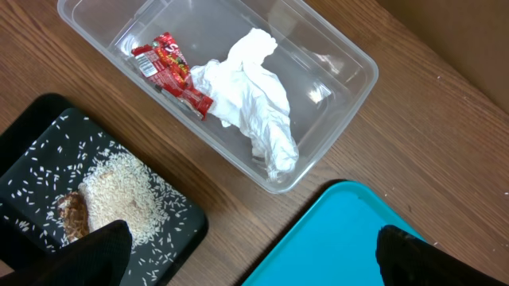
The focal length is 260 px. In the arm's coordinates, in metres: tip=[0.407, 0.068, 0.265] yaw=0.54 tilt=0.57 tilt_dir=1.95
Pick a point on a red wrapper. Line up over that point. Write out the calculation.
Red wrapper: pixel (160, 56)
Where the gripper would land: (234, 188)
Gap right in the image ≈ -0.106 m
Gap up in the image ≈ 0.180 m
Image right, in the arm's axes = (cos(yaw), sin(yaw)) = (cos(0.54), sin(0.54)) = (0.858, 0.514)
Image up, in the arm's axes = (-sin(yaw), cos(yaw)) = (-0.514, 0.858)
Move = gap right * image right + gap up * image up = -0.106 * (0.858, 0.514) + 0.180 * (-0.514, 0.858) = (-0.183, 0.100) m
Target = tip + move = (0.407, 0.068) + (-0.183, 0.100) = (0.224, 0.168) m
Length of the move = sqrt((-0.183)^2 + 0.100^2) = 0.209 m
Lined up before the move (within 0.02 m)? 0.209 >= 0.02, so no
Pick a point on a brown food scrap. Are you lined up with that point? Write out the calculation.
Brown food scrap: pixel (73, 213)
Where the gripper would land: (234, 188)
Gap right in the image ≈ -0.205 m
Gap up in the image ≈ -0.030 m
Image right, in the arm's axes = (cos(yaw), sin(yaw)) = (cos(0.54), sin(0.54)) = (0.858, 0.514)
Image up, in the arm's axes = (-sin(yaw), cos(yaw)) = (-0.514, 0.858)
Move = gap right * image right + gap up * image up = -0.205 * (0.858, 0.514) + (-0.030) * (-0.514, 0.858) = (-0.160, -0.131) m
Target = tip + move = (0.407, 0.068) + (-0.160, -0.131) = (0.247, -0.063) m
Length of the move = sqrt((-0.160)^2 + (-0.131)^2) = 0.207 m
Lined up (within 0.02 m)? 0.207 >= 0.02, so no
